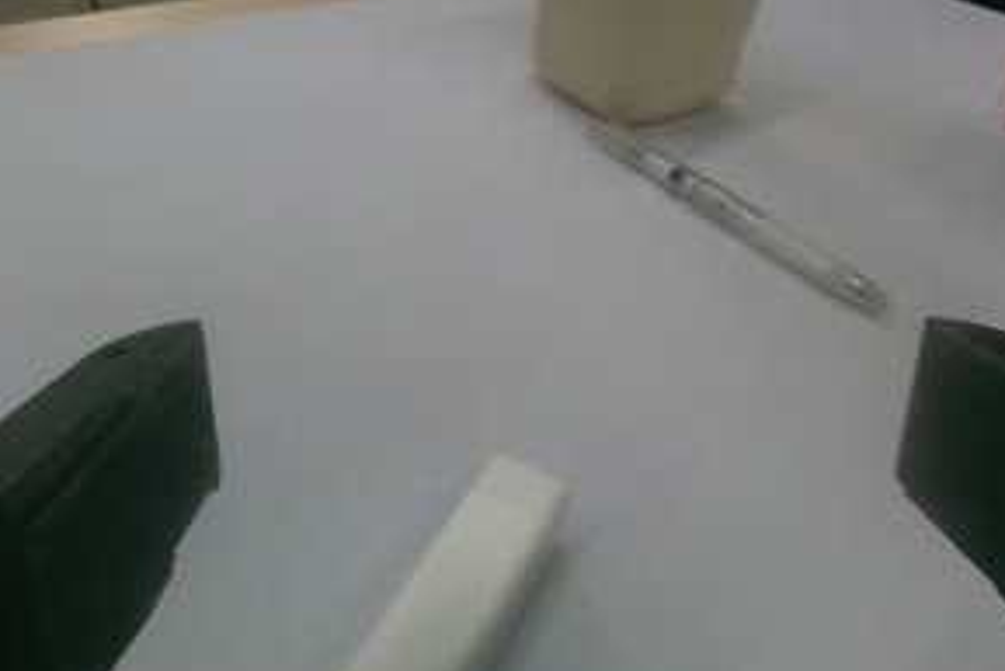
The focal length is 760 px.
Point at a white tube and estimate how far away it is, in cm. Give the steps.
Position in the image: (419, 665)
Endpoints: (410, 581), (499, 642)
Apparent span = √((499 - 410)² + (642 - 581)²) = 108 px
Actual span ≈ 2.0 cm
Distance from the camera = focal length × actual span / apparent span = 760 × 2.0 / 108 = 14.1 cm
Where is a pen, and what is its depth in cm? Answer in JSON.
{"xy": [707, 196], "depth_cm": 29.1}
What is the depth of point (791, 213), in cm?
30.2
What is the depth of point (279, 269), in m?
0.25
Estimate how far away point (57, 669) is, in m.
0.06
